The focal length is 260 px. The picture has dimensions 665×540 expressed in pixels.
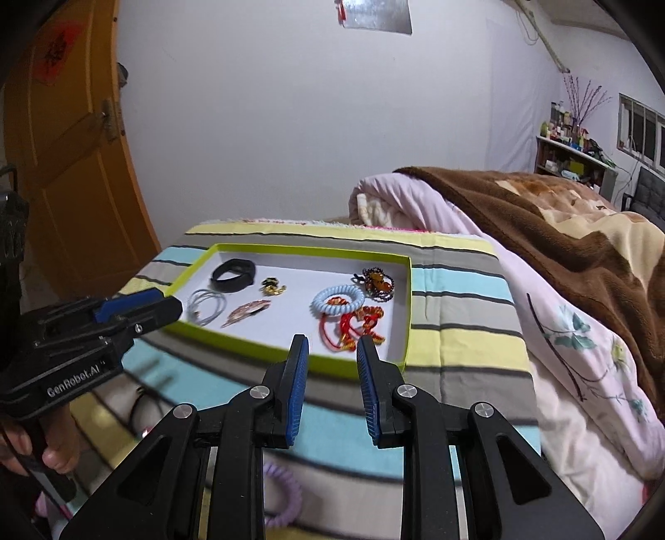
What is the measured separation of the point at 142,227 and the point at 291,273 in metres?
0.909

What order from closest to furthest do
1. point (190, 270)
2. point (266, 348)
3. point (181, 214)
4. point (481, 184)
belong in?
point (266, 348) < point (190, 270) < point (481, 184) < point (181, 214)

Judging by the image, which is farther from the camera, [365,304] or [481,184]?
[481,184]

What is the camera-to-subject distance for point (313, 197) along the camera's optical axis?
1333mm

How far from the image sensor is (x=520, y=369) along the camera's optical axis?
18.3 centimetres

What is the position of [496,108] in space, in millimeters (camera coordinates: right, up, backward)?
(1131, 1169, -1178)

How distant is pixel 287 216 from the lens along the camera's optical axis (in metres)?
1.360

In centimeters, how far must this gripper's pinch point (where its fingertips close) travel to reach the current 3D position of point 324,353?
10.6

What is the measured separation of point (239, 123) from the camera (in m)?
1.007

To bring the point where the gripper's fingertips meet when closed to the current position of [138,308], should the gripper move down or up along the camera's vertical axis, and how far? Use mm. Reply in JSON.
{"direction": "up", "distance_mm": 19}

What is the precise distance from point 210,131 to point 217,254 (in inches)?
40.06

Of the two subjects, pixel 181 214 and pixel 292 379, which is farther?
pixel 181 214

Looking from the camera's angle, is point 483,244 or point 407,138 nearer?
point 483,244

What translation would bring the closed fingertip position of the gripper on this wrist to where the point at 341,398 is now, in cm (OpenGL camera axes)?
(0.8, -6.1, -6.5)

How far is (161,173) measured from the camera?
1.036 metres

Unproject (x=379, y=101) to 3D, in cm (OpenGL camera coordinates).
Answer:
(25.2, 92.1, -108.2)

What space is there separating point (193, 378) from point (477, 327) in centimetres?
29.0

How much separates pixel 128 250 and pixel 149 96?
0.782 metres

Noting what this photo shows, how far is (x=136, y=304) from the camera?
14.7cm

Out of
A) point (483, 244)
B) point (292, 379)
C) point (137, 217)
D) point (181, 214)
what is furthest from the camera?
point (181, 214)

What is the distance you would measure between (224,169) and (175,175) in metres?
0.274

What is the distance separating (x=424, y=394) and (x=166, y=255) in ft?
1.596

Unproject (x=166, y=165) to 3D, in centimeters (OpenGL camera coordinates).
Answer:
(-84.4, 58.3, -101.9)

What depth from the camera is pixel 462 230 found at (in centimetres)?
45.0

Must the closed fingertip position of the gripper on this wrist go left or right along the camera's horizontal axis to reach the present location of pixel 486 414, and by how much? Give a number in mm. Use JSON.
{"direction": "right", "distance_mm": 47}

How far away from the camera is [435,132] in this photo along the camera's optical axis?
123.7cm

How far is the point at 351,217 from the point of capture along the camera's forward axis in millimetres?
783
